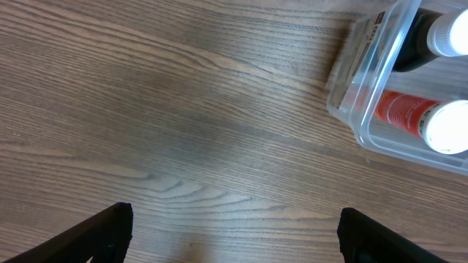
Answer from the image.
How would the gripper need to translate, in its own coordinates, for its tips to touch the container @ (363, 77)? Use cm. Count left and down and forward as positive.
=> [-10.8, -2.7, 12.7]
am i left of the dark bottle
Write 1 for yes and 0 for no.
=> 1
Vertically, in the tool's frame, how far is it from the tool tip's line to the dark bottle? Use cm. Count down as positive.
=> -5.8
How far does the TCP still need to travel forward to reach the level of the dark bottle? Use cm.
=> 10.4
